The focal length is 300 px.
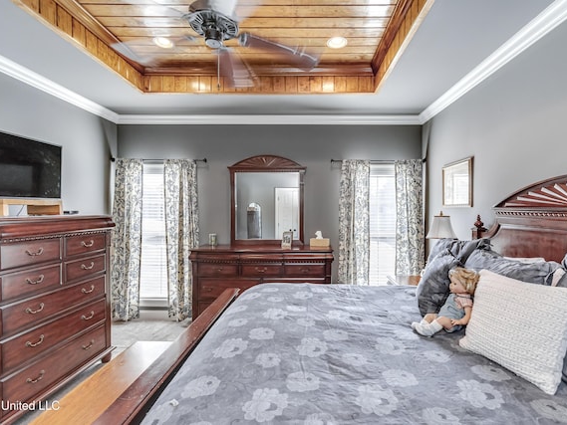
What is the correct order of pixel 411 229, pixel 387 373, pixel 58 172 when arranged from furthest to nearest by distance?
1. pixel 411 229
2. pixel 58 172
3. pixel 387 373

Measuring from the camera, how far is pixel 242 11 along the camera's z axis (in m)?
1.99

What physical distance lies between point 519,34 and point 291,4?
5.21 feet

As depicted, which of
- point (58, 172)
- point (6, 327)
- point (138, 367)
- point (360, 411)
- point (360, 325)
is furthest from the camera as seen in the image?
point (58, 172)

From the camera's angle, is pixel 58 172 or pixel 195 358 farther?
pixel 58 172

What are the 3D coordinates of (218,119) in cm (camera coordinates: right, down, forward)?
(-87, -125, 407)

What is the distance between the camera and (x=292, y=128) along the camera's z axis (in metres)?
4.08

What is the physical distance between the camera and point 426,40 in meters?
2.15

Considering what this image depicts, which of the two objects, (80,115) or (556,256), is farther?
(80,115)

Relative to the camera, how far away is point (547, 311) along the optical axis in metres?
1.08

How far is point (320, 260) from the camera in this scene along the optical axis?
11.8 feet

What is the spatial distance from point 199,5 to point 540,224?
242 centimetres

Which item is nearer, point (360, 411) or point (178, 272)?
point (360, 411)

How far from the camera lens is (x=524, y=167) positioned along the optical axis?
2085 millimetres

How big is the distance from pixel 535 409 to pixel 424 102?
329 centimetres

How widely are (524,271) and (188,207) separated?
3.60 metres

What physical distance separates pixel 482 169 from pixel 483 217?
0.42 metres

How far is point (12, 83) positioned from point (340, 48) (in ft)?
9.59

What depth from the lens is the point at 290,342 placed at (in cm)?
136

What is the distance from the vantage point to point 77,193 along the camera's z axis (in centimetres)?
350

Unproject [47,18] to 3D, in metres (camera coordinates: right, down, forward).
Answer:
(-1.57, -1.29, 2.03)

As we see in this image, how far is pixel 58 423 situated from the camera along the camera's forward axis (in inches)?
69.4

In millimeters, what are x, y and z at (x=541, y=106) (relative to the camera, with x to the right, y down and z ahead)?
(1694, -693, 1921)
